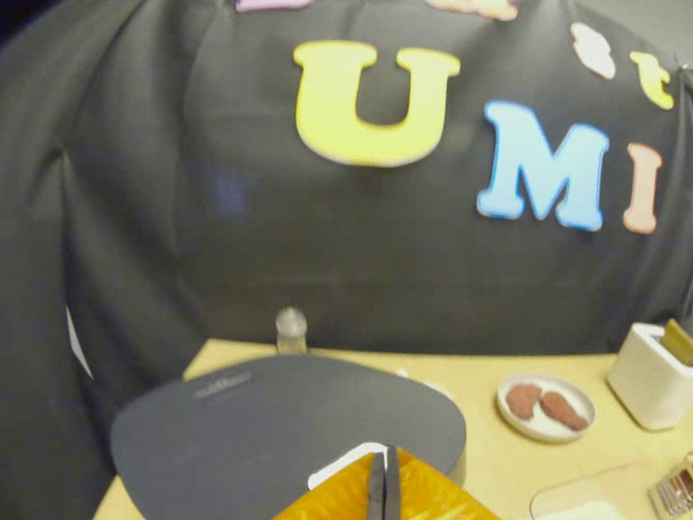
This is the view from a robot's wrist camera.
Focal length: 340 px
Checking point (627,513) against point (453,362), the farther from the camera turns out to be point (453,362).
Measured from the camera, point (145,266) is 0.679 metres away.
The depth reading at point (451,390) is 0.632 metres.
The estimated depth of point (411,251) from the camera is 0.723 metres.
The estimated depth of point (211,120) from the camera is 0.644 metres.
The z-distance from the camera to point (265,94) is 0.648 metres.
